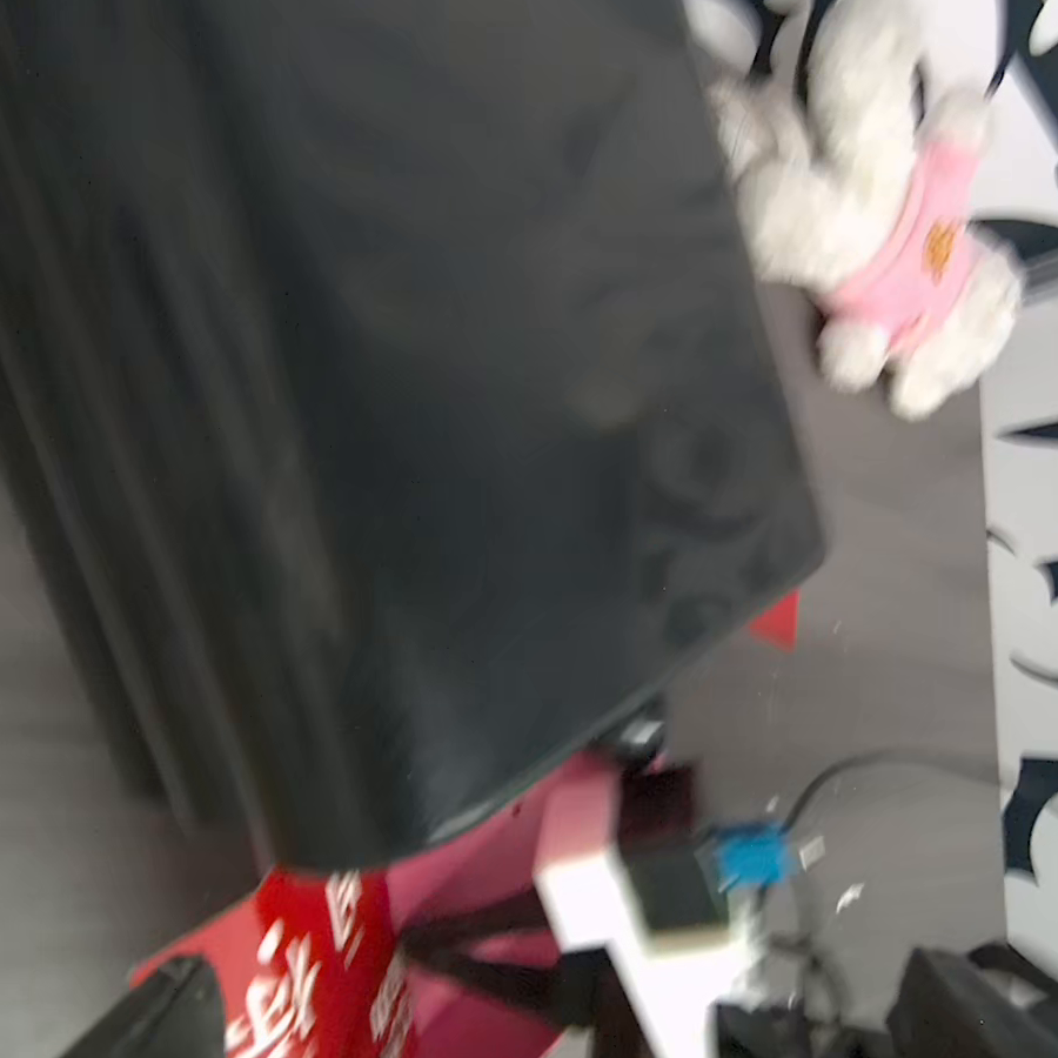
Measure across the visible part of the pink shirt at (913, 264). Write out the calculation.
Physical size ~ 13.6 cm
Endpoints: (874, 323), (972, 180)
Apparent size = sqrt((972 - 874)**2 + (323 - 180)**2) = 173 px
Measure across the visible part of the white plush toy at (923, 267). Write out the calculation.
Physical size ~ 25.3 cm
Endpoints: (809, 89), (986, 366)
Apparent size = sqrt((986 - 809)**2 + (366 - 89)**2) = 329 px
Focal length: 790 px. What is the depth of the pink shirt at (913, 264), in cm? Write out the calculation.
Depth = focal length * physical size / apparent size = 790 * 13.6 / 173 = 62.1 cm
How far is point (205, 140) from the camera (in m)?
0.14
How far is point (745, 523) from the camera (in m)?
0.22
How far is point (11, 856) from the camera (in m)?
0.25
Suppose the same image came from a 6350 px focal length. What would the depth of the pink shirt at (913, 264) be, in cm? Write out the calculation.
Depth = focal length * physical size / apparent size = 6350 * 13.6 / 173 = 499.2 cm
